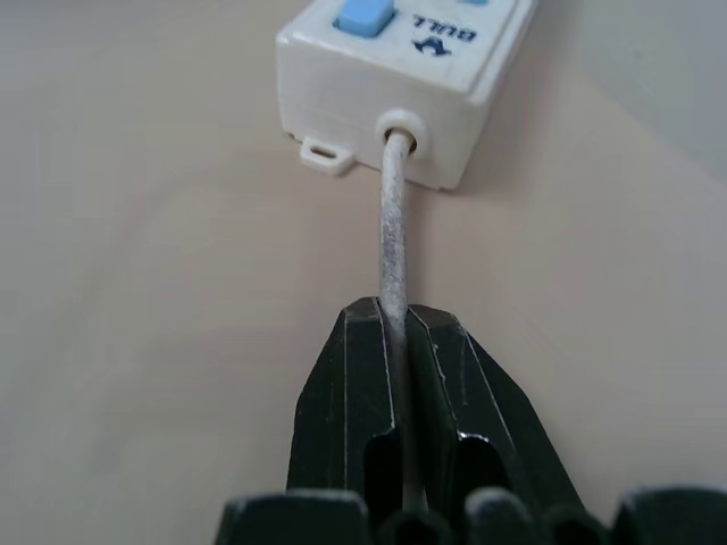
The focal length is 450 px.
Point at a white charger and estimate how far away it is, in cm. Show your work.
Pixel: (369, 68)
Edges: (278, 94), (493, 94)
Apparent span = 493 - 278 = 215 px
Actual span ≈ 6.2 cm
Distance from the camera = focal length * actual span / apparent span = 450 * 6.2 / 215 = 13.0 cm
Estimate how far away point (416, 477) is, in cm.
7.2
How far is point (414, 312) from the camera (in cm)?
8.6
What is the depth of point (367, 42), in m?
0.122
